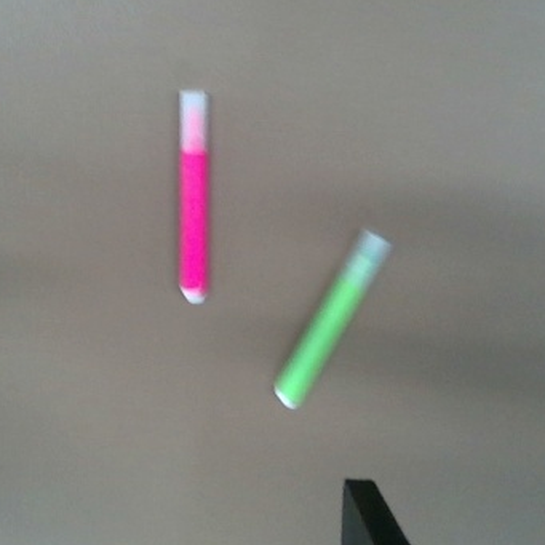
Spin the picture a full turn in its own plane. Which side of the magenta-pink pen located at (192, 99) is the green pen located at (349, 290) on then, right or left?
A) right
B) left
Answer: A
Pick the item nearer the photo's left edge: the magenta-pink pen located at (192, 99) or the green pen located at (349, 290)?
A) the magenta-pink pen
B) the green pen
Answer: A
